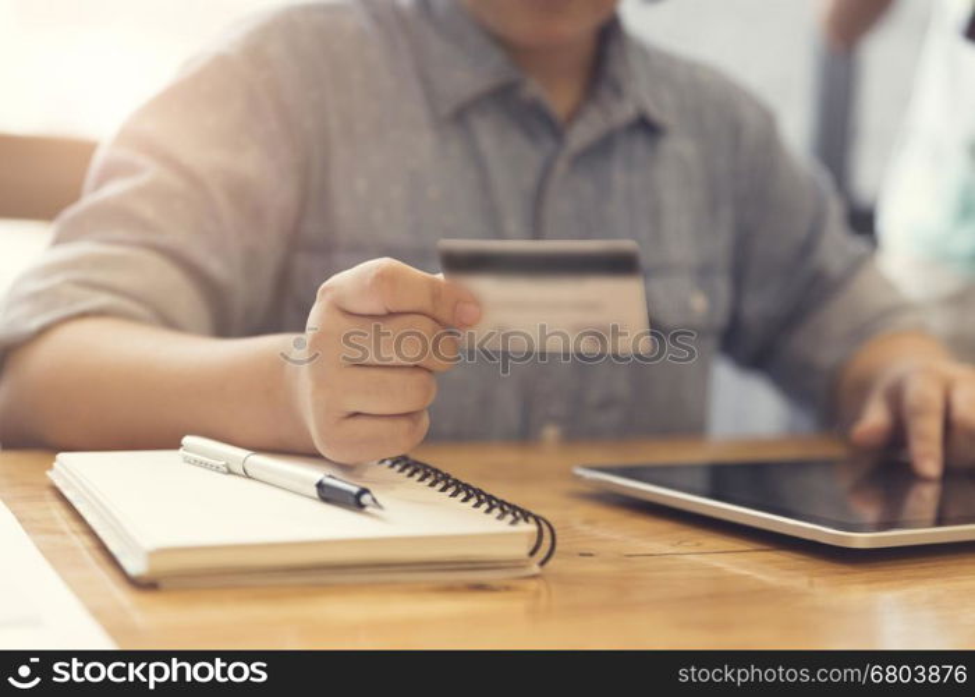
Tell me the width of the pen in the real world. Report lengths in millimeters.
=> 11 mm
Please, the length of the credit card located at (x=552, y=293) (millimeters)?
=> 88 mm
How far is the pen from me, looking through this camera (millimeters)?
=> 650 mm
